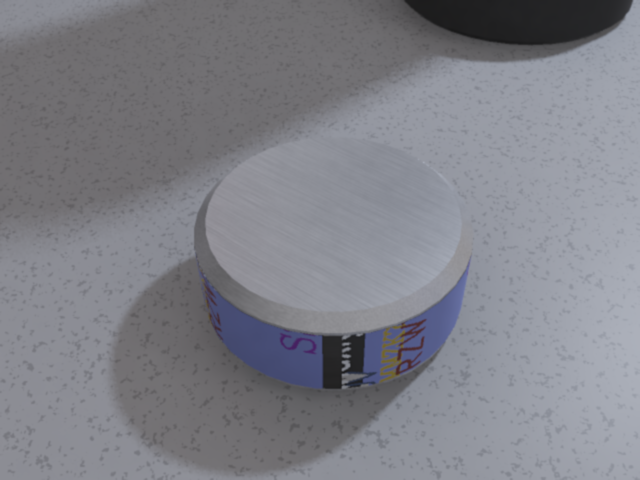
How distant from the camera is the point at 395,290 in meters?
0.194

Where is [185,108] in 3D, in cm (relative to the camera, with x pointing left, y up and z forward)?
(6.0, 5.8, 31.9)

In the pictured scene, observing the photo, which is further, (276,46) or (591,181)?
(276,46)

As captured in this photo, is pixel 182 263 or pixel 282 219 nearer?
pixel 282 219

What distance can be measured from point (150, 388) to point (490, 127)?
179 mm

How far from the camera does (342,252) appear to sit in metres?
0.205

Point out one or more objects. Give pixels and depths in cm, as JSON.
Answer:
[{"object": "can", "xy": [333, 262], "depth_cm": 20.2}]

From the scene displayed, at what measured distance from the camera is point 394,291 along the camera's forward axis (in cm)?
19.4

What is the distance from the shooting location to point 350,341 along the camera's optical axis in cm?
19.2

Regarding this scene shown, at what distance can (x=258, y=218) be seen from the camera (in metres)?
0.215

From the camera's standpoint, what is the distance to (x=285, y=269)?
0.200 meters

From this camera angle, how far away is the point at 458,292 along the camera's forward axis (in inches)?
8.21

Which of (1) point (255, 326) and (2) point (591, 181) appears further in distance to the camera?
(2) point (591, 181)

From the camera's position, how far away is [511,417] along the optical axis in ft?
0.676

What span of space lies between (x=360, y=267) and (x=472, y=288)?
5.8cm

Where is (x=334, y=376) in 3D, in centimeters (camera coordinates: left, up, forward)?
(-0.4, -3.9, 20.3)

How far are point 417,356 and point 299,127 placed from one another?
134 millimetres

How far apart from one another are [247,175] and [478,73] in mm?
156
